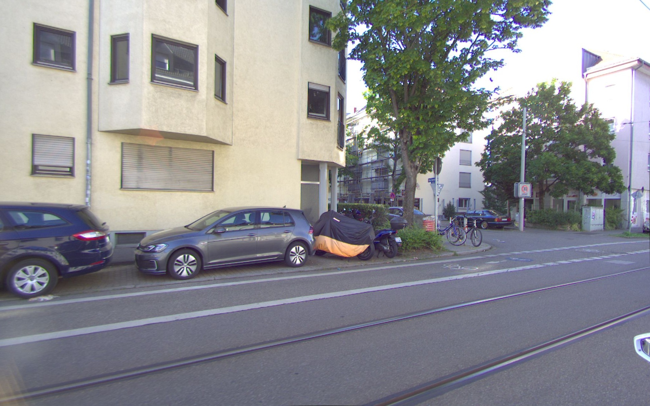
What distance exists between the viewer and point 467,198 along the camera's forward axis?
140 ft

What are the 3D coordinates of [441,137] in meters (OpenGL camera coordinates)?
(3.74, 2.14, -10.90)

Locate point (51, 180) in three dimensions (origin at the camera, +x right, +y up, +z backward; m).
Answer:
(-7.20, 0.63, -8.71)

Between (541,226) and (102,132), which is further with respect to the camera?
(541,226)

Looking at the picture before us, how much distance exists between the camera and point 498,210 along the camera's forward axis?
24.2 m

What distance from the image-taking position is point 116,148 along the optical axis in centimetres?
941

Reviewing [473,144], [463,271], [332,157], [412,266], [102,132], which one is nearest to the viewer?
[463,271]

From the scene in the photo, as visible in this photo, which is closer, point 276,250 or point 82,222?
point 82,222

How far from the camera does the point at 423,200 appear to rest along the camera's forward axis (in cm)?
3970

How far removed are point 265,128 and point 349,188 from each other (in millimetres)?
40758

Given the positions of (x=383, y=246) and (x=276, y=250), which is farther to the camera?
(x=383, y=246)

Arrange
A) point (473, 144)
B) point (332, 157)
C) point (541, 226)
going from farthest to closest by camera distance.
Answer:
point (473, 144) → point (541, 226) → point (332, 157)

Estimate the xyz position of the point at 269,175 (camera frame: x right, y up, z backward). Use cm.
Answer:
(-203, 101, -1177)

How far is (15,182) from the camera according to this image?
836 cm

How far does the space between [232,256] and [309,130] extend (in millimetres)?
6311

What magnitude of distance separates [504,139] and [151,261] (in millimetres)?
32030

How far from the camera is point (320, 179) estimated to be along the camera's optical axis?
12897 mm

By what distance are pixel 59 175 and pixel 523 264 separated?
12385 mm

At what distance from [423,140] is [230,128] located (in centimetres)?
636

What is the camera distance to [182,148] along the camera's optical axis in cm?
1033

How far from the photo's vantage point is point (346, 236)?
9155mm

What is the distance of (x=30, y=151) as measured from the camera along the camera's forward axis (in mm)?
8483

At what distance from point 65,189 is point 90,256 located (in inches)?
167
